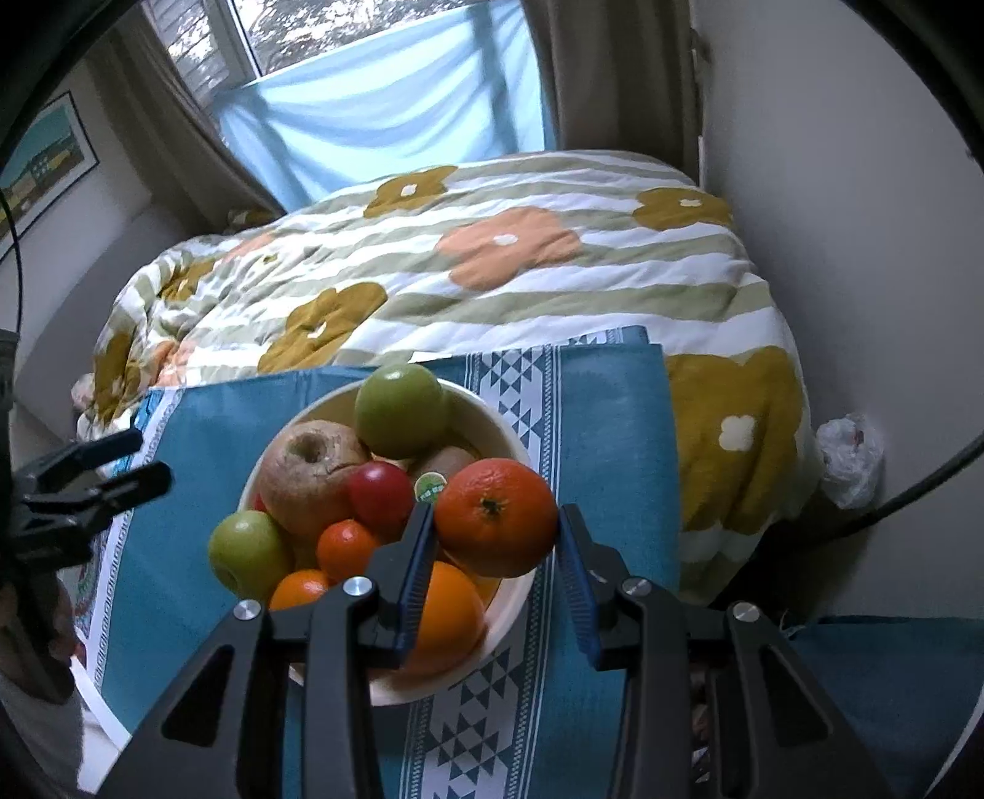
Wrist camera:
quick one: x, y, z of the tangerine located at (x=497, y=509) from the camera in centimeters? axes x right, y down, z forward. (0.1, 2.5, 10.5)
